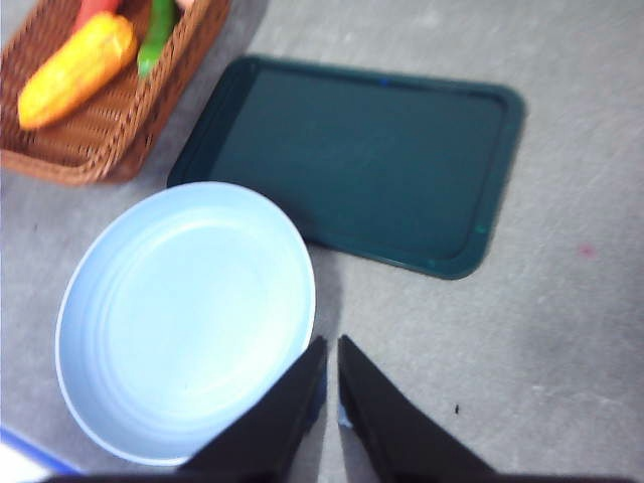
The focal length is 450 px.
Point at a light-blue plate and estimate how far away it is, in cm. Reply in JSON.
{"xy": [182, 317], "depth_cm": 34.6}
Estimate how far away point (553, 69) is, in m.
0.358
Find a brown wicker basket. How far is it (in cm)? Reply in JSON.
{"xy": [60, 151], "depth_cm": 43.4}
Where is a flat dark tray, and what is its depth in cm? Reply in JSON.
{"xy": [362, 162], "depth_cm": 35.9}
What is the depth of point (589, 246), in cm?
29.8
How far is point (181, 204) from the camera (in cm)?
35.8
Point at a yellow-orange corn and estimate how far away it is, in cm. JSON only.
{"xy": [76, 68], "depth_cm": 41.4}
